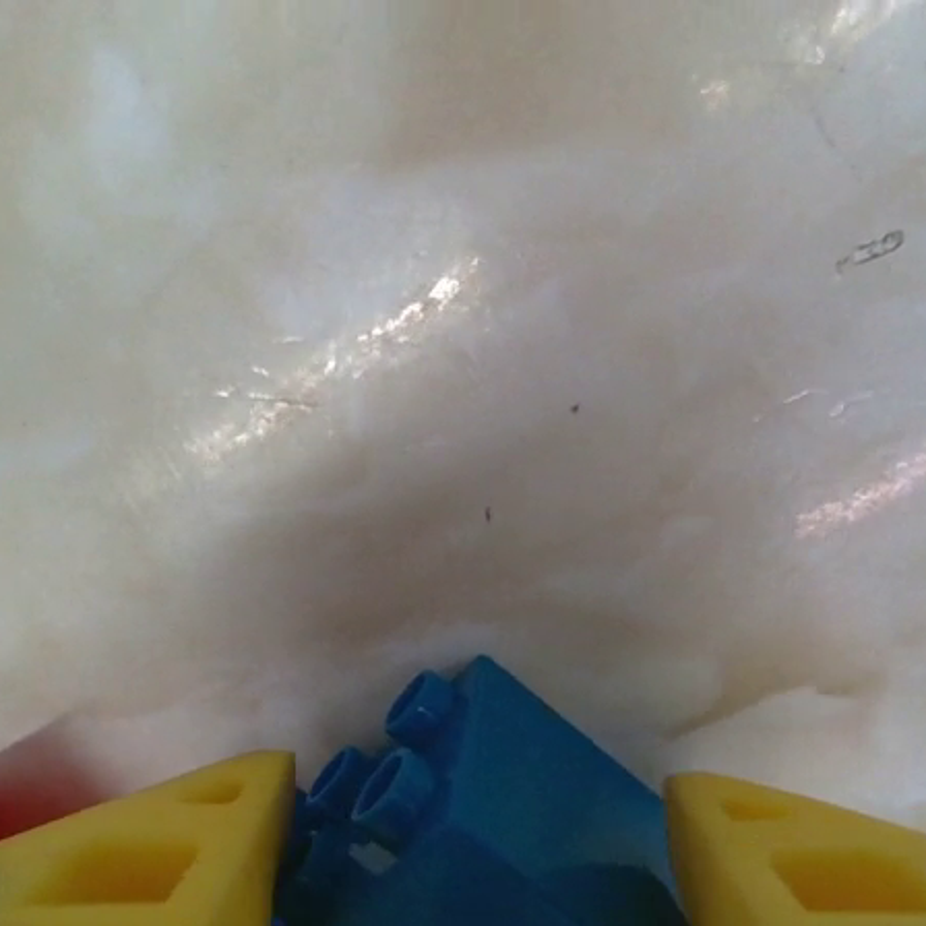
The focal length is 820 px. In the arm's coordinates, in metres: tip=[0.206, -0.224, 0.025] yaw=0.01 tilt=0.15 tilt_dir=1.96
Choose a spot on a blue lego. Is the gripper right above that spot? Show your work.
Blue lego: pixel (482, 856)
Where the gripper would land: (487, 799)
Gap right in the image: about 0.000 m
Gap up in the image: about 0.007 m, after correcting for the viewing angle (in raw pixels, the point is below the landing spot)
Image right, in the arm's axes = (cos(yaw), sin(yaw)) = (cos(0.01), sin(0.01)) = (1.000, 0.010)
Image up, in the arm's axes = (-sin(yaw), cos(yaw)) = (-0.010, 1.000)
Move = gap right * image right + gap up * image up = 0.000 * (1.000, 0.010) + 0.007 * (-0.010, 1.000) = (0.000, 0.007) m
Goal = tip + move = (0.206, -0.224) + (0.000, 0.007) = (0.206, -0.217) m
Distance to move = sqrt(0.000^2 + 0.007^2) = 0.007 m
Lined up (within 0.02 m)? 0.007 < 0.02, so yes
